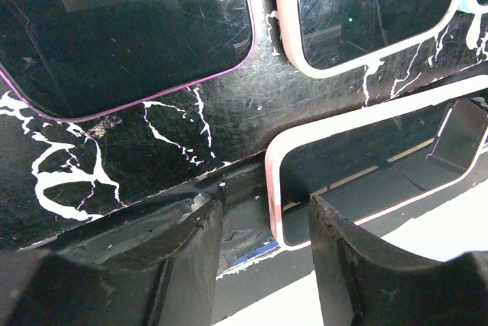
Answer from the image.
Lining my fingers up with the phone located at (372, 157) takes a sideways move of 2 inches to the right.
Seen from the camera, the phone located at (372, 157) lies at a depth of 6 inches.
